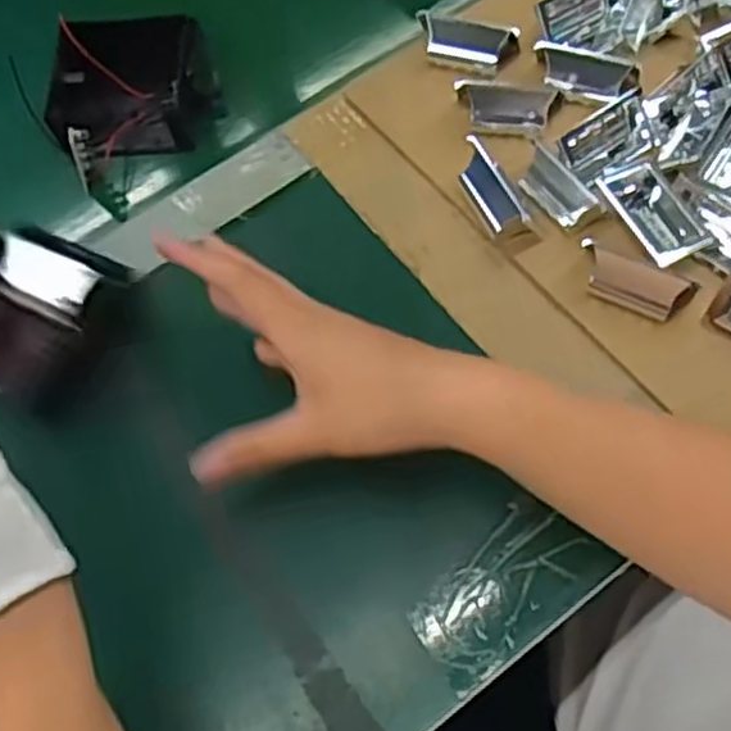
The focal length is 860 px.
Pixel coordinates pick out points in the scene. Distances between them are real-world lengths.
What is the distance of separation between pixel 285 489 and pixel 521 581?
0.409 feet

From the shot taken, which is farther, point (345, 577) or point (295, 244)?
point (295, 244)

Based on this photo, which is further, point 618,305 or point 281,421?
point 618,305

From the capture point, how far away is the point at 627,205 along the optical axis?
1.656 feet

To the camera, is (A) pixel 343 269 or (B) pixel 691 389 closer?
(B) pixel 691 389

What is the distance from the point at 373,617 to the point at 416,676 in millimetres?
34

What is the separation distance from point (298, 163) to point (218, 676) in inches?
11.89

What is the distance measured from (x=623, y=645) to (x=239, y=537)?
29.7 cm

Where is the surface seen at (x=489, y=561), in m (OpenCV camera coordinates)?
(0.062, 0.097, 0.431)

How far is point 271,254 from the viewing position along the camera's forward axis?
20.65 inches

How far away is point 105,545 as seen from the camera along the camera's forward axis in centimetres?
47.2

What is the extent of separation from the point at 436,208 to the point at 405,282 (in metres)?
0.05

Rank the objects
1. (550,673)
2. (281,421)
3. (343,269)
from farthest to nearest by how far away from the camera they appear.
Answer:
(550,673)
(343,269)
(281,421)

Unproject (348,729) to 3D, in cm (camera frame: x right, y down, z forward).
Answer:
(-0.8, 17.0, 41.0)

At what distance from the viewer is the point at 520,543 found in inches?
16.94

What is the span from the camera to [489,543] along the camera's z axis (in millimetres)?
434

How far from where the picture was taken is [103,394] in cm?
48.6

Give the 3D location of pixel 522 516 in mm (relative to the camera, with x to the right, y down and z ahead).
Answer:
(79, 76, 435)

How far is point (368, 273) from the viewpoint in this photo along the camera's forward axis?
0.51 meters

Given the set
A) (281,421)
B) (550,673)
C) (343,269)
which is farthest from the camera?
(550,673)

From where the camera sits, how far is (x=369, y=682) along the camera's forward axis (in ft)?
1.37

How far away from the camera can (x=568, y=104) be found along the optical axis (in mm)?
534

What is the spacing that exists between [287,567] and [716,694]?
0.31 m
